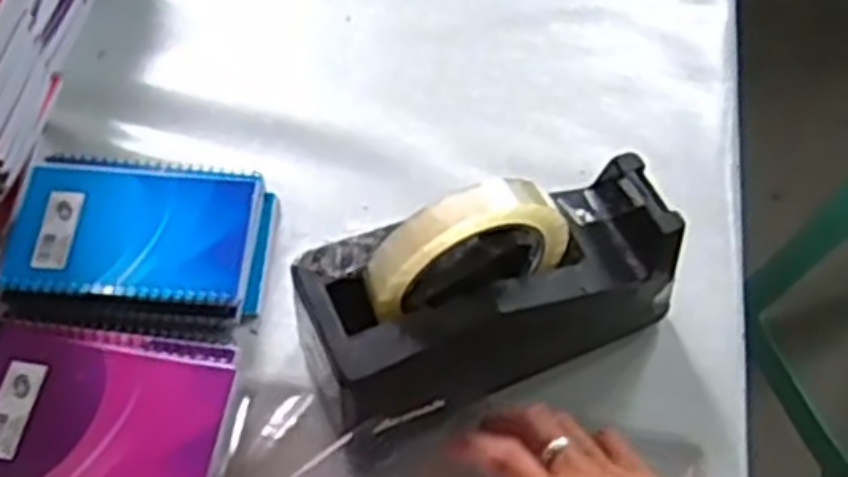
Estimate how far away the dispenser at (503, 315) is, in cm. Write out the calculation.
Opposite edges: (303, 352), (684, 236)
Real span ≈ 20.8 cm
Span in the image = √((684 − 303)² + (352 − 236)²) = 398 px
Focal length ≈ 980 px
Distance from the camera = focal length × real span ÷ span in the image = 980 × 20.8 ÷ 398 = 51.2 cm
